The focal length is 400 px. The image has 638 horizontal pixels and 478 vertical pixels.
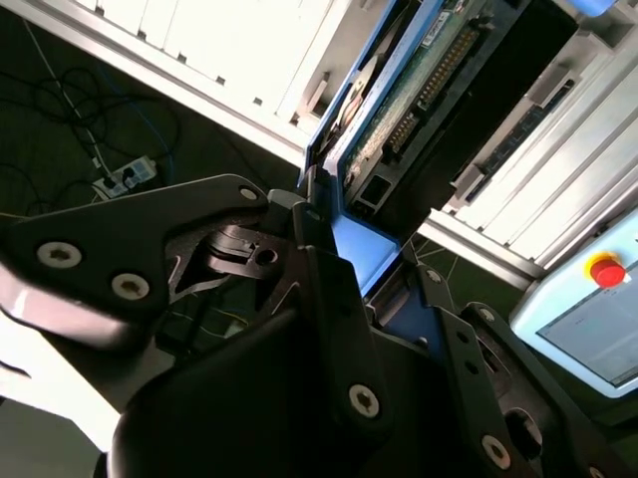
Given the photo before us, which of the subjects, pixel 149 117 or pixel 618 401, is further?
pixel 618 401

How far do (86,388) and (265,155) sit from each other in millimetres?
1274

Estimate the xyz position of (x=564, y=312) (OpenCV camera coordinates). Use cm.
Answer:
(28.8, 8.8, 45.5)

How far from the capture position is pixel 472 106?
0.110 metres

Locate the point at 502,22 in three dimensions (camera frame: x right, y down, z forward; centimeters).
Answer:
(4.8, -5.5, 10.0)

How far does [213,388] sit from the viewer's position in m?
0.063

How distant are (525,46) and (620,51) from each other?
0.351 m

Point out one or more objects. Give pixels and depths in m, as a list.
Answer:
- disk (419, 90): 0.116 m

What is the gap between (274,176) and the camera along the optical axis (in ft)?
4.361

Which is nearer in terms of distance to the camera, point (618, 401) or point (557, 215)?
point (557, 215)

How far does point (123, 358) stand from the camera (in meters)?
0.067

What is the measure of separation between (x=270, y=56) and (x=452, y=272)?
1.307 meters

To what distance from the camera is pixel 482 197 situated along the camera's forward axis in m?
0.427

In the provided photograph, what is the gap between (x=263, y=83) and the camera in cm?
37.8

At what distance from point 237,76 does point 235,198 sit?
1.022 feet

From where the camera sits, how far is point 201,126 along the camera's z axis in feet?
4.123

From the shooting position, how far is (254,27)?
0.353 metres

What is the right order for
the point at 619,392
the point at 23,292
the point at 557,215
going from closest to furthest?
the point at 23,292
the point at 557,215
the point at 619,392
